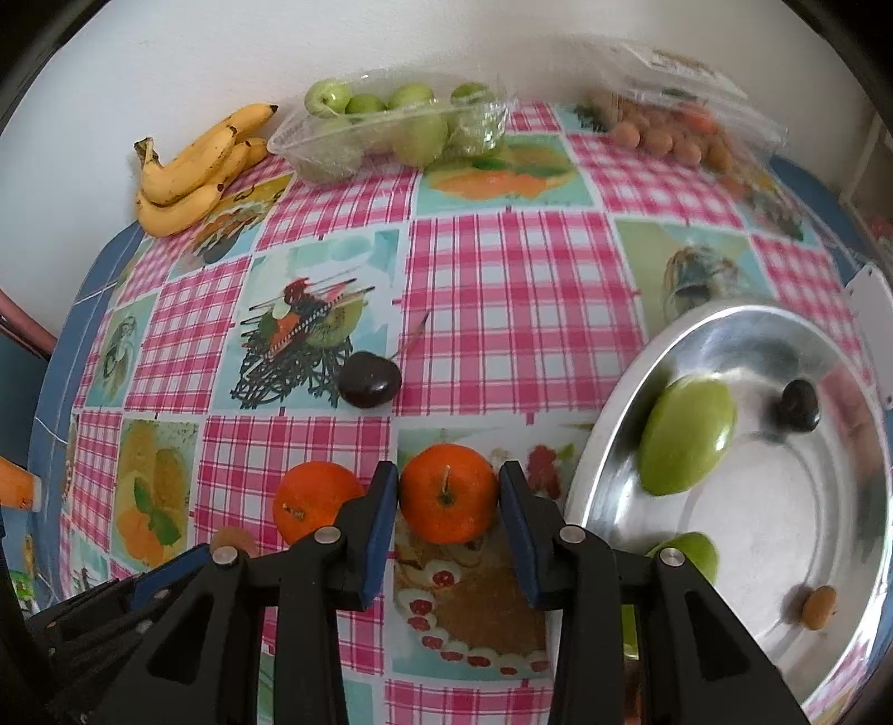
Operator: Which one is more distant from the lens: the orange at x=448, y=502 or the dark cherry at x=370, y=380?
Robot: the dark cherry
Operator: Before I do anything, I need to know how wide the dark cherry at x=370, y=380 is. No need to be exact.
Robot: 29 millimeters
